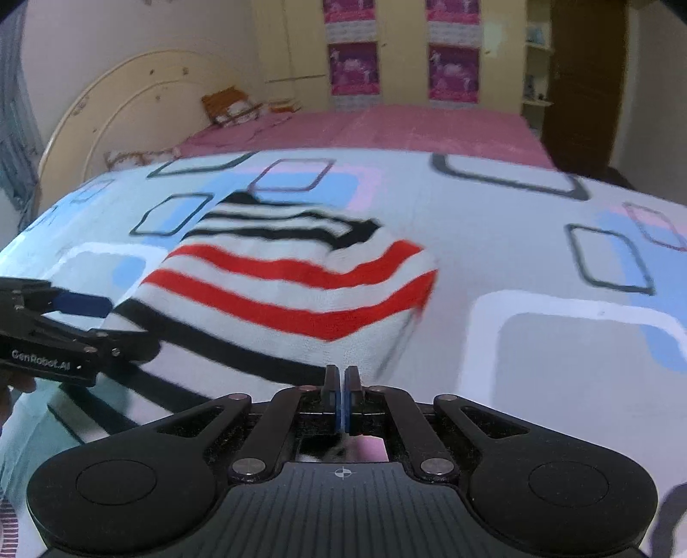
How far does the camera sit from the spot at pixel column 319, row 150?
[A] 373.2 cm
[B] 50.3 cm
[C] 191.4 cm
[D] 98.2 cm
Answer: B
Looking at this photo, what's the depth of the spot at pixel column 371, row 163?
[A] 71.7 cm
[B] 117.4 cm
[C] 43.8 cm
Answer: C
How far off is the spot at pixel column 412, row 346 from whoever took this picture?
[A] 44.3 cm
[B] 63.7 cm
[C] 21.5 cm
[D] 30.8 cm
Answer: C
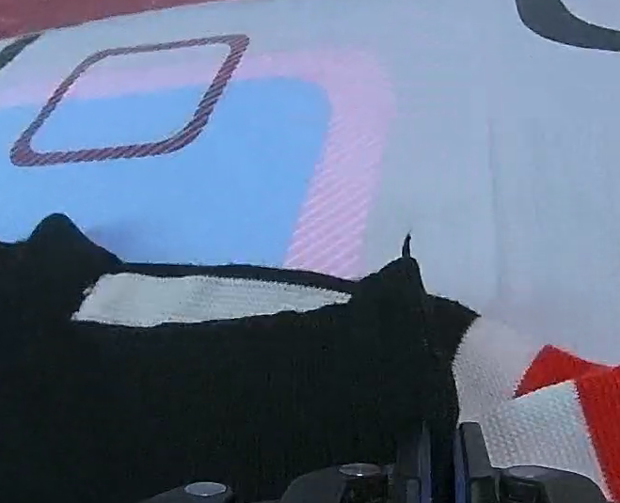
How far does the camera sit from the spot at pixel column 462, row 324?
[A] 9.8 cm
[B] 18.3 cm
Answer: B
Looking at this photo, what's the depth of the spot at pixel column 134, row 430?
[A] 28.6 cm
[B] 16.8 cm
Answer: B
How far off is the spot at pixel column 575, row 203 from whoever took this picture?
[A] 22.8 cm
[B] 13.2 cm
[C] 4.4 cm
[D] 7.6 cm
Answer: A
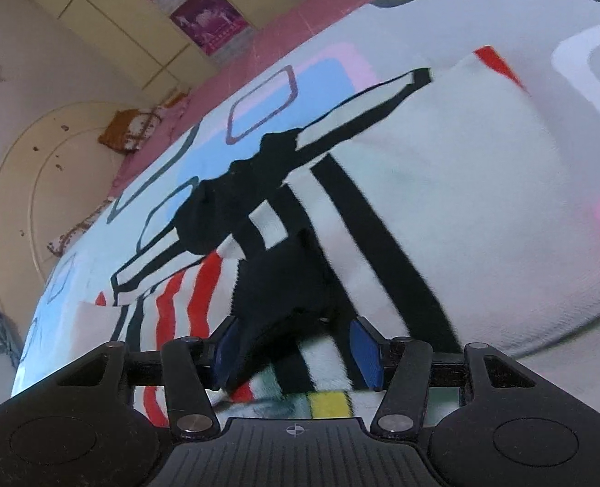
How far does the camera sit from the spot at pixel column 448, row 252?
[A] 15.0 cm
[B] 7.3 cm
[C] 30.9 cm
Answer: A
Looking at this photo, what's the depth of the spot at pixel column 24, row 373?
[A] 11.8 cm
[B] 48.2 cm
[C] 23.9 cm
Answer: B
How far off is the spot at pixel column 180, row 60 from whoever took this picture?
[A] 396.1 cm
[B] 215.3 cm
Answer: B
